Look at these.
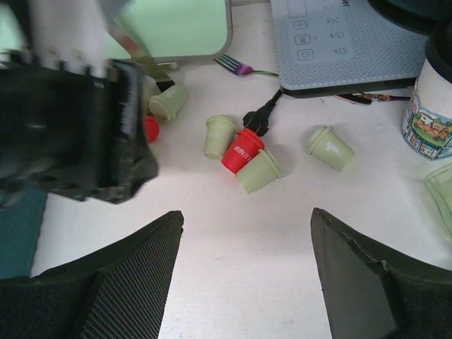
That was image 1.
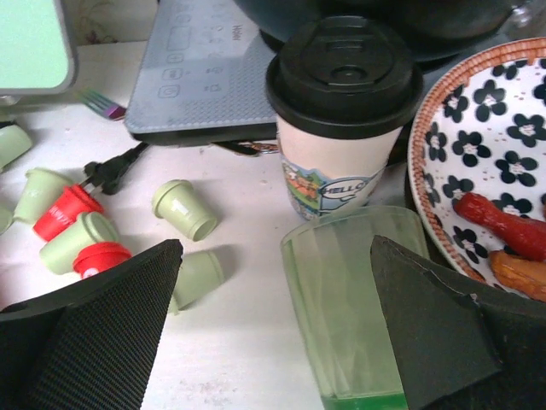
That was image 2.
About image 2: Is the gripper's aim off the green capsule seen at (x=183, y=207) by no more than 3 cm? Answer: No.
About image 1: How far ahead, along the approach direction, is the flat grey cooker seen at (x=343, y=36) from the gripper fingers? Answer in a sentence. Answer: The remaining forward travel before the fingers are even with the flat grey cooker seen at (x=343, y=36) is 25.4 cm.
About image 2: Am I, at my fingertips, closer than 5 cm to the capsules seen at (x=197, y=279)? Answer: No.
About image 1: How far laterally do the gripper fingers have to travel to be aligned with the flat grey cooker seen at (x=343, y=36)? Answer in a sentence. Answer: The side-to-side move that centers the gripper on the flat grey cooker seen at (x=343, y=36) is 11.3 cm to the right.
